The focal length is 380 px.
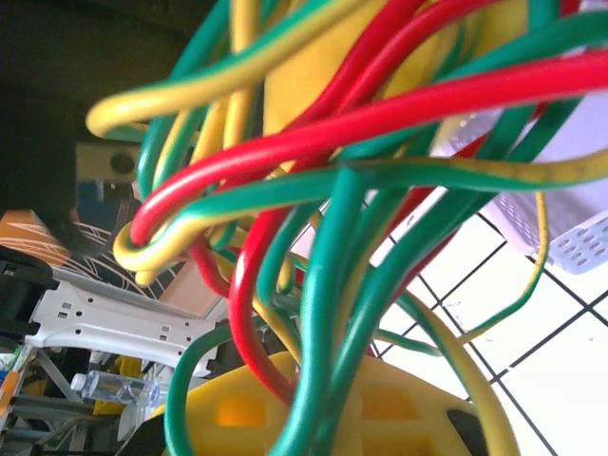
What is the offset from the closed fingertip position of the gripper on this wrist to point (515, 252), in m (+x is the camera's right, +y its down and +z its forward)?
(0.215, -0.014, 0.289)

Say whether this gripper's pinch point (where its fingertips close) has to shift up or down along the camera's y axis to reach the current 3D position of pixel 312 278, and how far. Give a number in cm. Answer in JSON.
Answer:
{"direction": "up", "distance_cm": 2.8}

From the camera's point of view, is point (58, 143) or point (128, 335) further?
point (128, 335)

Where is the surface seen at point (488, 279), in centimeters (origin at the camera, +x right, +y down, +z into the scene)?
(19.4, 5.0, 39.2)

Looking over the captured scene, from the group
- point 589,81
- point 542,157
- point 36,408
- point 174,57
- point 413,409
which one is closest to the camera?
point 589,81

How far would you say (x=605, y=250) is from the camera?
302 millimetres

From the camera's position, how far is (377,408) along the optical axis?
7.2 centimetres

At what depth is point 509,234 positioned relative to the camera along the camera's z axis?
308mm

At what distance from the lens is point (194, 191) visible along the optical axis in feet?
0.197

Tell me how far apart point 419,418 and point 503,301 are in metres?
0.359

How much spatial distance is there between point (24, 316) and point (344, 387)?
0.415 meters

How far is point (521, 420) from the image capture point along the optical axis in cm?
31.9

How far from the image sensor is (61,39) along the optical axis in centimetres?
7.7

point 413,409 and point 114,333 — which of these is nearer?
point 413,409

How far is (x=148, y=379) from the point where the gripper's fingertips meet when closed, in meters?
1.000

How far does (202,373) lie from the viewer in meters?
0.447

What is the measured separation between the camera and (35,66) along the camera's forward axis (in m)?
0.075

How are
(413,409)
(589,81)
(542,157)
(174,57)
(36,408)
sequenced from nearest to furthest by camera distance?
1. (589,81)
2. (413,409)
3. (174,57)
4. (542,157)
5. (36,408)

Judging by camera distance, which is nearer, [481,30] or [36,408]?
[481,30]

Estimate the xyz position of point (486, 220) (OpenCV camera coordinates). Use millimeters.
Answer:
(207, -13, 421)

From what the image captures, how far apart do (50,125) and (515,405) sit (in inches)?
15.24

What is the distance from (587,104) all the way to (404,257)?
0.449m

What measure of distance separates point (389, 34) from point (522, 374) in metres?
0.367

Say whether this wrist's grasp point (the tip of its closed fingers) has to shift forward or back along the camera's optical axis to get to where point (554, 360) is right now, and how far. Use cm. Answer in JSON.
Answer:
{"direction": "forward", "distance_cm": 22.6}

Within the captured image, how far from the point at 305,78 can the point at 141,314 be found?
0.411 meters

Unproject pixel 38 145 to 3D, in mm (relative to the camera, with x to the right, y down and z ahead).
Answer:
(-56, -18, 78)

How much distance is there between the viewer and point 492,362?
14.01 inches
